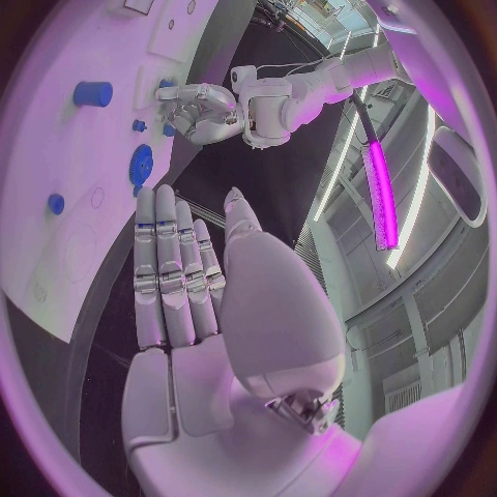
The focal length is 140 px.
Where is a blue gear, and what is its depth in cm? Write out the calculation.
Pixel: (142, 163)
Edges: (136, 186), (146, 144)
Span in the image = √((146 - 136)² + (186 - 144)²) = 43 px
Actual span ≈ 6.3 cm
Distance = focal length · actual span / span in the image = 140 · 6.3 / 43 = 20.5 cm
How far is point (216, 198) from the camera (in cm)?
108.7
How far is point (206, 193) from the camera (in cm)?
104.6
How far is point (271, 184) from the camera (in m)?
1.155
